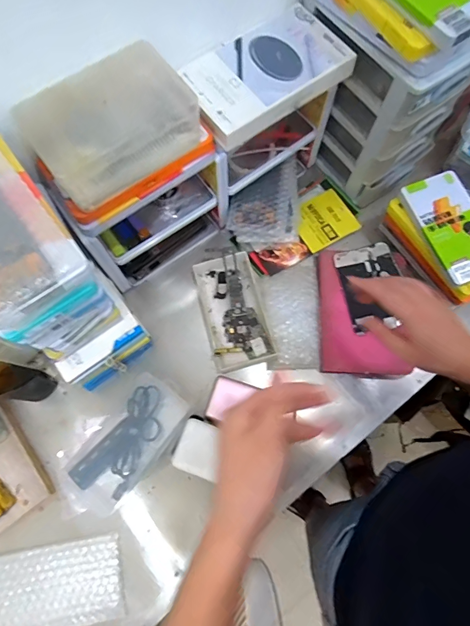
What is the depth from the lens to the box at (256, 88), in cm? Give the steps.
Edge pixels: (201, 116), (333, 33)
Physical size across the view ≈ 20.3 cm
Size in pixels = sqrt((333 - 201)^2 + (116 - 33)^2) = 156 px
Focal length ≈ 380 px
Depth = focal length * physical size / size in pixels = 380 * 20.3 / 156 = 49.4 cm
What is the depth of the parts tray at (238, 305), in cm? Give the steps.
Edge pixels: (217, 257), (248, 367)
Physical size across the view ≈ 18.4 cm
Size in pixels = sqrt((248 - 217)^2 + (367 - 257)^2) = 114 px
Depth = focal length * physical size / size in pixels = 380 * 18.4 / 114 = 61.3 cm
